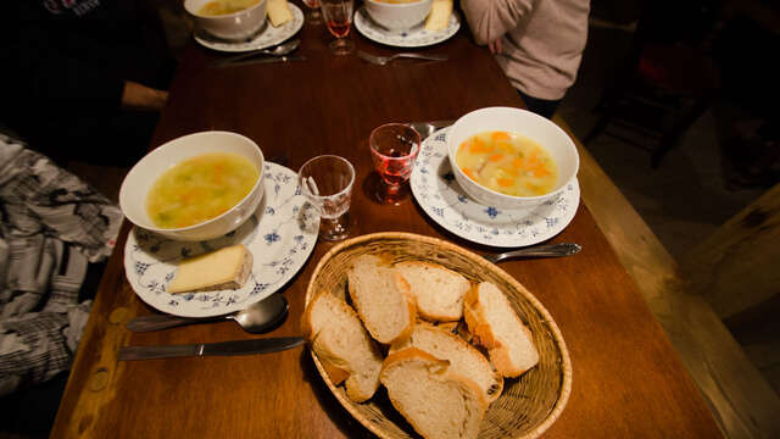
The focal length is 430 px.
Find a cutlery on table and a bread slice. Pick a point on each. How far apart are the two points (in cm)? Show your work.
Cutlery on table: pixel (210, 349), depth ≈ 46.4 cm
Bread slice: pixel (456, 357), depth ≈ 44.7 cm
Difference across the image ≈ 26.2 cm
Depth difference = 46.4 - 44.7 = 1.7 cm
Straight-line distance = √(difference across the image² + depth difference²) = √(26.2² + 1.7²) = 26.3 cm
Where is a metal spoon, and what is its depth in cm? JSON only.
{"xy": [244, 317], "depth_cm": 47.7}
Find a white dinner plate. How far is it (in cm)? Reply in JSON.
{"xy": [258, 233], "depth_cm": 54.9}
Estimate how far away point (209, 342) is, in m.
0.47
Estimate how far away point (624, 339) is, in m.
0.49
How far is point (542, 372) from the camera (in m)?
0.43
